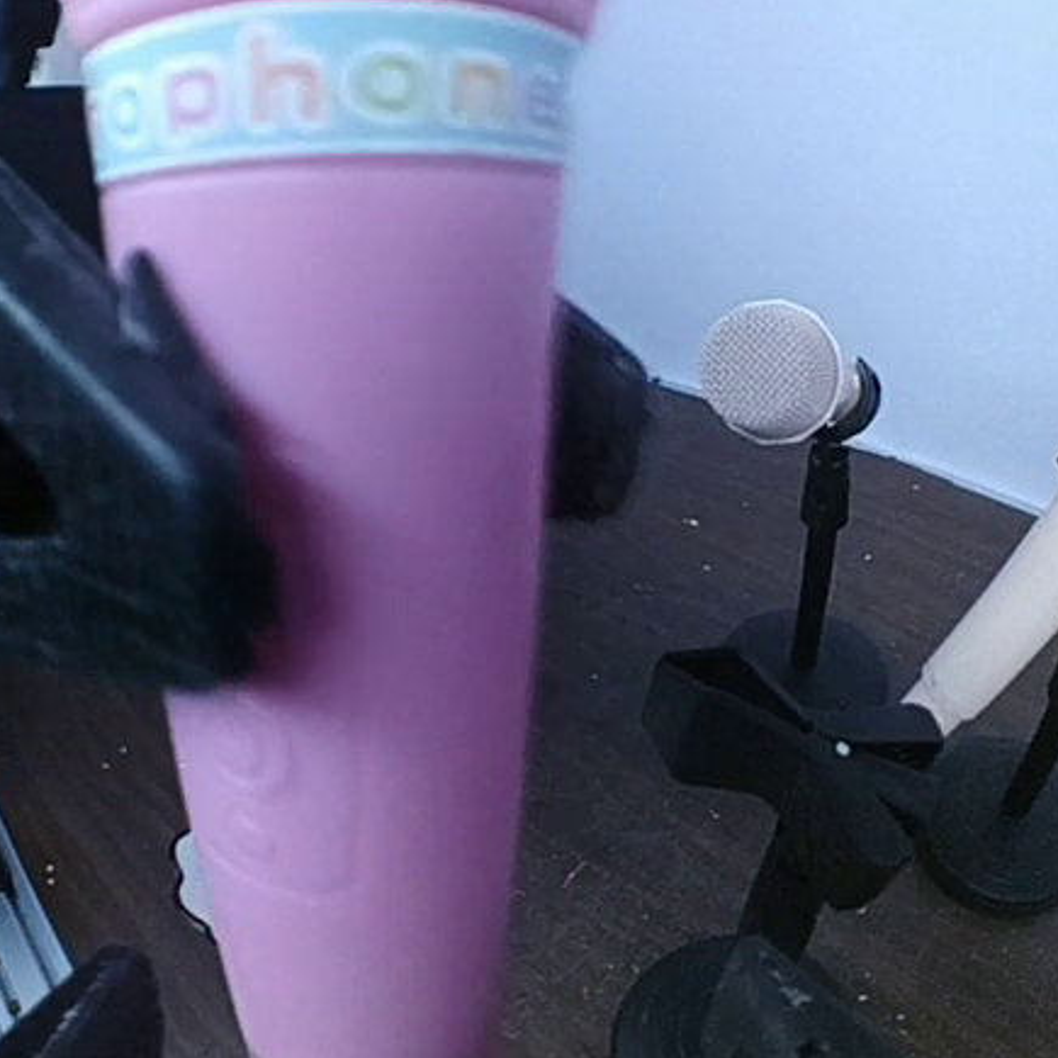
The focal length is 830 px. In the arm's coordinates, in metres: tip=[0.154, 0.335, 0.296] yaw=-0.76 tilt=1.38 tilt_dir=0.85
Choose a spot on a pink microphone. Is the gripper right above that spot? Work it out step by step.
Pink microphone: at (329, 149)
Spot straight below the gripper: (434, 993)
Gap right in the image ≈ 0.012 m, ignoring height (the point only appears left of the landing spot because of the viewpoint)
Gap up in the image ≈ 0.006 m
Image right, in the arm's axes = (cos(yaw), sin(yaw)) = (cos(-0.76), sin(-0.76)) = (0.725, -0.689)
Image up, in the arm's axes = (-sin(yaw), cos(yaw)) = (0.689, 0.725)
Move = gap right · image right + gap up · image up = 0.012 · (0.725, -0.689) + 0.006 · (0.689, 0.725) = (0.013, -0.004) m
Target = tip + move = (0.154, 0.335) + (0.013, -0.004) = (0.167, 0.331) m
Length of the move = √(0.013² + (-0.004)²) = 0.014 m
Lined up (within 0.02 m)? 0.014 < 0.02, so yes
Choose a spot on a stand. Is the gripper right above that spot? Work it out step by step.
Stand: at (1010, 835)
Spot straight below the gripper: (434, 993)
Gap right in the image ≈ 0.249 m
Gap up in the image ≈ 0.146 m
Image right, in the arm's axes = (cos(yaw), sin(yaw)) = (cos(-0.76), sin(-0.76)) = (0.725, -0.689)
Image up, in the arm's axes = (-sin(yaw), cos(yaw)) = (0.689, 0.725)
Move = gap right · image right + gap up · image up = 0.249 · (0.725, -0.689) + 0.146 · (0.689, 0.725) = (0.281, -0.066) m
Target = tip + move = (0.154, 0.335) + (0.281, -0.066) = (0.435, 0.269) m
Length of the move = √(0.281² + (-0.066)²) = 0.289 m
Lined up (within 0.02 m)? 0.289 ≥ 0.02, so no
